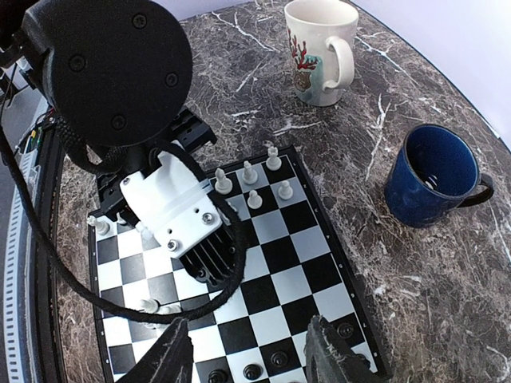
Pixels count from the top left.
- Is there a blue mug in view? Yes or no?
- yes
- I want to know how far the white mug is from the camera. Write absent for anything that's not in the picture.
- roughly 0.291m
